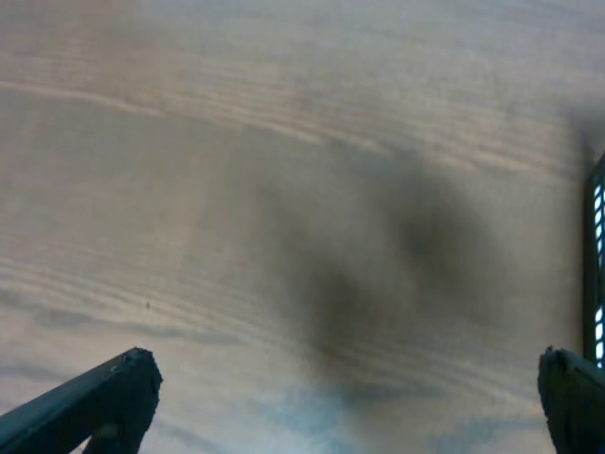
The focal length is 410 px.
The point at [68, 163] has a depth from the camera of 0.39 m.
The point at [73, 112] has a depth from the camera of 0.42 m.
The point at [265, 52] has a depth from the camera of 0.42 m.
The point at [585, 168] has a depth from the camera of 0.32 m.
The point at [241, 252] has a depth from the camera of 0.33 m.
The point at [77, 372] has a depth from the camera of 0.30 m.
